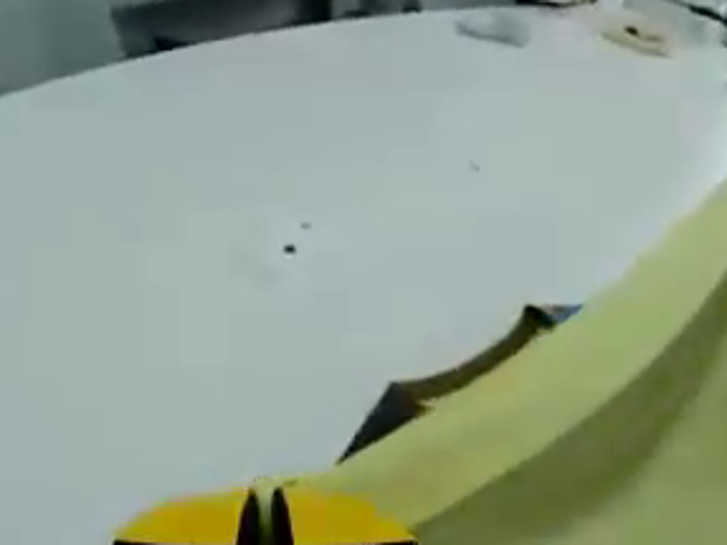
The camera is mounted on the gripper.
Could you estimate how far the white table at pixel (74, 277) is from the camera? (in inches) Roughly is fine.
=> about 14 in
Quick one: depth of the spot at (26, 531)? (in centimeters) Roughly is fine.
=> about 21 cm
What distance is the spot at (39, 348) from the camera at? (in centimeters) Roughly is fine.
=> about 30 cm
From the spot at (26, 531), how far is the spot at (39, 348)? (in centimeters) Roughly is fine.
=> about 13 cm
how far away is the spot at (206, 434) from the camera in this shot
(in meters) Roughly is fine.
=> about 0.27 m
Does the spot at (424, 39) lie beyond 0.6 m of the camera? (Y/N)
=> Y
